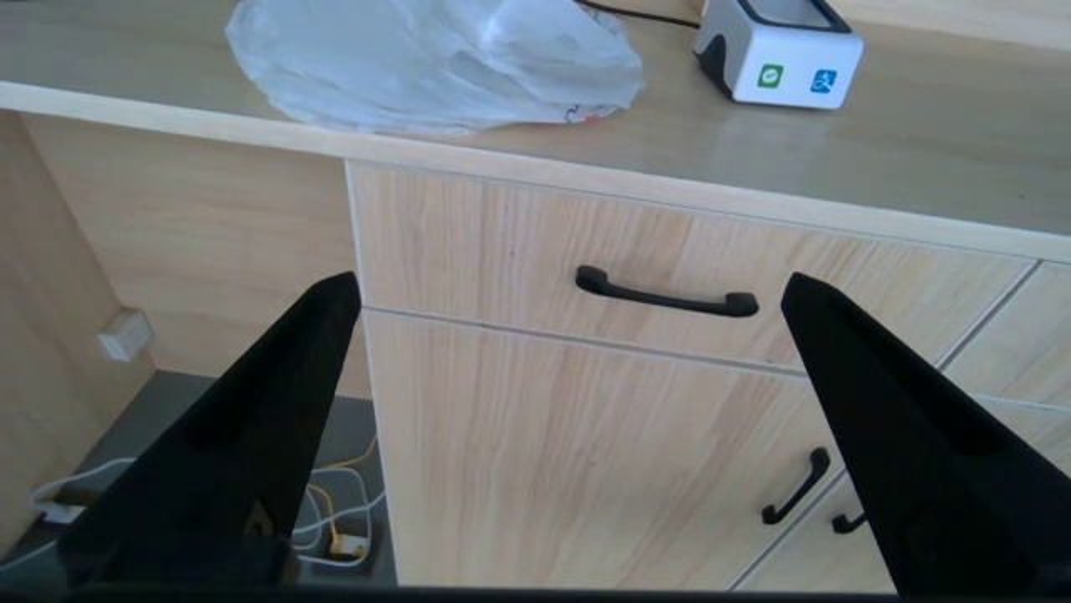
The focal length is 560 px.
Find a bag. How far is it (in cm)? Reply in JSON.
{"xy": [419, 66], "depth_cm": 33.1}
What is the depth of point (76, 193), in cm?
104.7
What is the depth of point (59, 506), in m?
1.17
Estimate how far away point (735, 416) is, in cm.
42.4
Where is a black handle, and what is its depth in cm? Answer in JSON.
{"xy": [820, 458], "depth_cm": 44.6}
